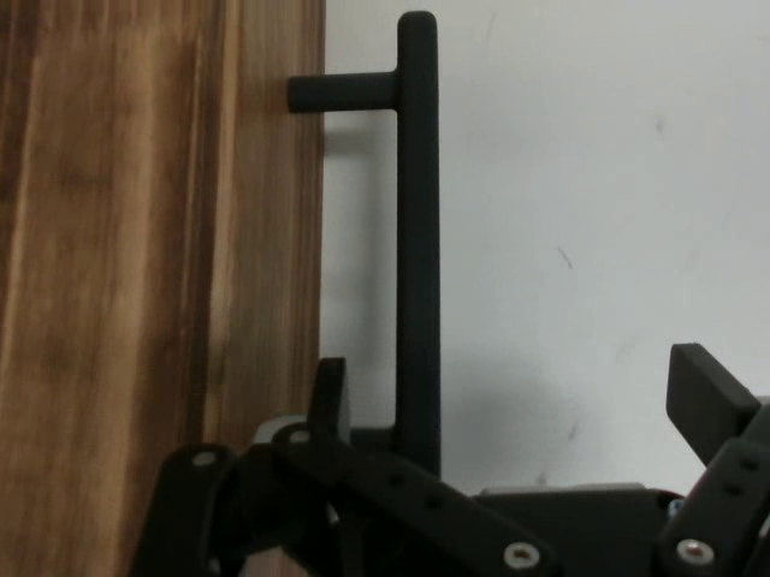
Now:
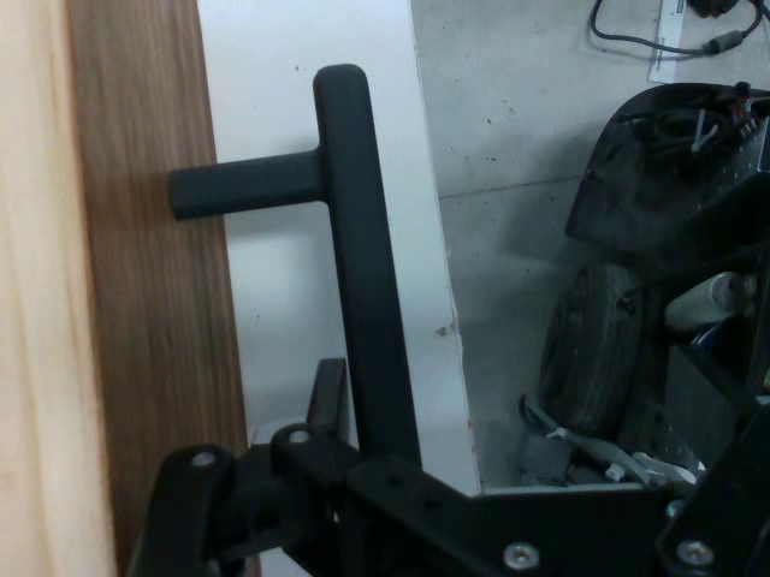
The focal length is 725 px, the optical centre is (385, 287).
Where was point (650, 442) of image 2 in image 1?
out of view
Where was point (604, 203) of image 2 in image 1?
out of view
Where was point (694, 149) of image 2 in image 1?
out of view
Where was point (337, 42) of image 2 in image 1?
out of view
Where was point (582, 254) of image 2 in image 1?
out of view
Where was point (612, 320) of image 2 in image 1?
out of view
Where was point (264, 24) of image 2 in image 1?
out of view
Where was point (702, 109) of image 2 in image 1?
out of view
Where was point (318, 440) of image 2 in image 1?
on the gripper
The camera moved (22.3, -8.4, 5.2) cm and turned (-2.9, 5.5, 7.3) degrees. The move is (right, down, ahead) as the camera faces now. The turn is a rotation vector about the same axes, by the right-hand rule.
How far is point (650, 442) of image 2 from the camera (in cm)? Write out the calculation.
Same point in image 1: out of view, so can't triangulate
Depth: about 59.4 cm
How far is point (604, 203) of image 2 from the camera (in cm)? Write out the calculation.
Same point in image 1: out of view, so can't triangulate
Depth: about 65.4 cm
